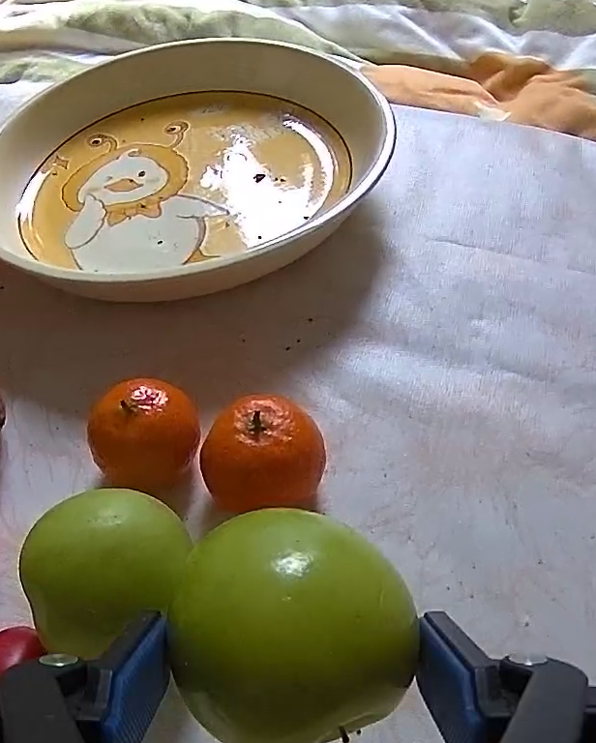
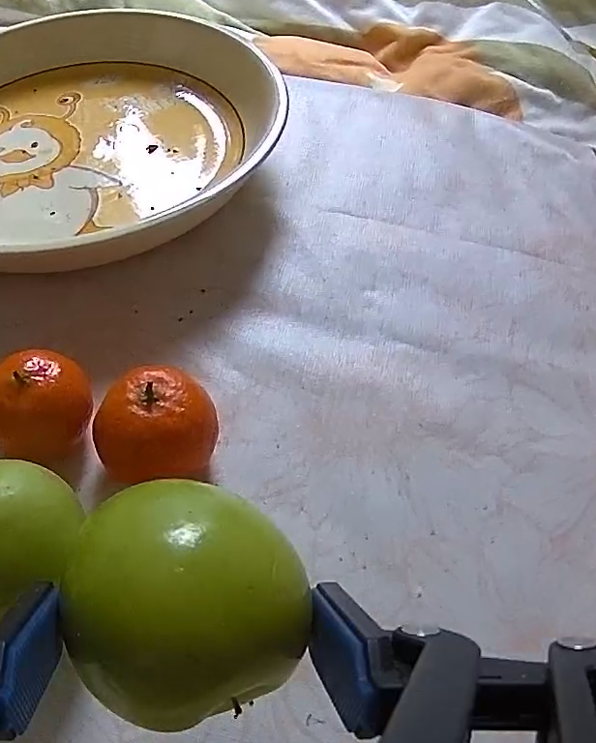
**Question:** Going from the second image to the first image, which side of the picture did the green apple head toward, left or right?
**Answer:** Right.

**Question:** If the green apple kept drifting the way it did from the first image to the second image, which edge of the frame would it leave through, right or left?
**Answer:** Left.

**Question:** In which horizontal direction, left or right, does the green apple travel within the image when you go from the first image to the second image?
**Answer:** Left.

